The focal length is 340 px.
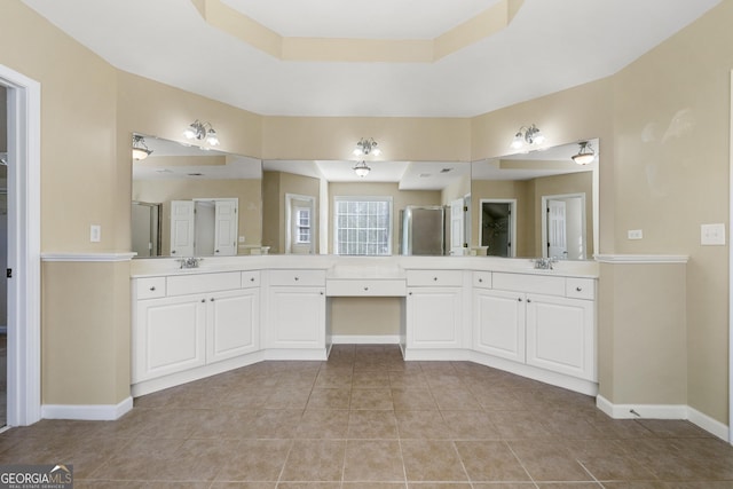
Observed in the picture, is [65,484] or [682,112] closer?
[65,484]

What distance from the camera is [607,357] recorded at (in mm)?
2266

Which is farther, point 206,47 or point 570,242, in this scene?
point 570,242

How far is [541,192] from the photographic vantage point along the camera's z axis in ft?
10.0

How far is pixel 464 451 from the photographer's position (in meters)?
1.79

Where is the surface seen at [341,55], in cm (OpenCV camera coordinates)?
(-18, -142, 257)

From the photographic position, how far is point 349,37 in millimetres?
2533

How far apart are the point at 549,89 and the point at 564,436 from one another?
2.57 m

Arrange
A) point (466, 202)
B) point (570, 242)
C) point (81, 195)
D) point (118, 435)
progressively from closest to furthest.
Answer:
point (118, 435) < point (81, 195) < point (570, 242) < point (466, 202)

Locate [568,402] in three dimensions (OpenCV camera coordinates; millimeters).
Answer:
(1402, 1096, 2373)

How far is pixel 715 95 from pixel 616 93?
2.14 feet

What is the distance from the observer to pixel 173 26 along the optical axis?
2.17 meters

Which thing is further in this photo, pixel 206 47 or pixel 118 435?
pixel 206 47

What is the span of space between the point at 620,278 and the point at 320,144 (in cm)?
276

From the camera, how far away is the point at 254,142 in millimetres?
3420

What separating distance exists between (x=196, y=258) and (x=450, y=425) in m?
2.34

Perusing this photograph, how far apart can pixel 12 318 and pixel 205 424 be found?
51.2 inches

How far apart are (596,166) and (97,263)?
3591mm

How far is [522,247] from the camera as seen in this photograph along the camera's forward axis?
10.3ft

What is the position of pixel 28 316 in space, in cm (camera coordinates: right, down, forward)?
(-201, 43, 204)

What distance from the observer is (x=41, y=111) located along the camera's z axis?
207 cm

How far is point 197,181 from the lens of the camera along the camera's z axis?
3.10 m

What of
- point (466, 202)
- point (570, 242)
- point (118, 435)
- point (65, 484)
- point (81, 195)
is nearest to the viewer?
point (65, 484)
